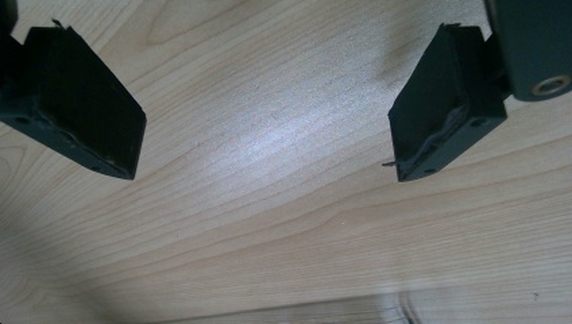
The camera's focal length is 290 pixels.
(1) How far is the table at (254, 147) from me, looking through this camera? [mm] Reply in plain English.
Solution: In this image, the depth of the table at (254, 147) is roughly 156 mm.
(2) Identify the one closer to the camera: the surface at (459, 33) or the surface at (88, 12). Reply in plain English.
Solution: The nearer to the camera, of the surface at (459, 33) and the surface at (88, 12), is the surface at (459, 33).
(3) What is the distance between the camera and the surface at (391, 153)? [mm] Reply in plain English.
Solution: In camera coordinates, the surface at (391, 153) has a depth of 139 mm.
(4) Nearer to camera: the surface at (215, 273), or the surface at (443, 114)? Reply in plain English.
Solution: Of the surface at (215, 273) and the surface at (443, 114), nearest the camera position is the surface at (443, 114).
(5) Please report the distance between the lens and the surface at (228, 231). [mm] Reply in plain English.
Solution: The surface at (228, 231) lies at roughly 195 mm from the camera.
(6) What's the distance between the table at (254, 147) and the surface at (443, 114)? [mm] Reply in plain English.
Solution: The vector from the table at (254, 147) to the surface at (443, 114) has a length of 103 mm.
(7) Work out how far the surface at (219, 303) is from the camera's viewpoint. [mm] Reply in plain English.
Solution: The distance between the camera and the surface at (219, 303) comes out to 243 mm.
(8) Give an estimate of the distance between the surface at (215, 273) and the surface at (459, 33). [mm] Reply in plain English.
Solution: Measured in 3D, the distance from the surface at (215, 273) to the surface at (459, 33) is 215 mm.
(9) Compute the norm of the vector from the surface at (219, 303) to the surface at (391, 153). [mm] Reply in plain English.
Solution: Measured in 3D, the distance from the surface at (219, 303) to the surface at (391, 153) is 192 mm.
